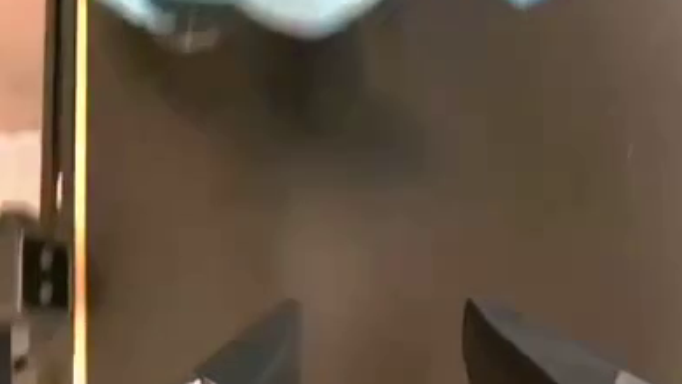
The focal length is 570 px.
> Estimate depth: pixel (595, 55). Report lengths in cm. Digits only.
35.2
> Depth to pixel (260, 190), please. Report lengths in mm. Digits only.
336
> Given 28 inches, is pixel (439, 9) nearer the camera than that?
Yes.
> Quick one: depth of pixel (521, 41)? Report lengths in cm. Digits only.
35.6
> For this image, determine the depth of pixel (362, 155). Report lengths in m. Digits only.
0.340
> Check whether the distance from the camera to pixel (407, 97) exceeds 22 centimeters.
Yes.
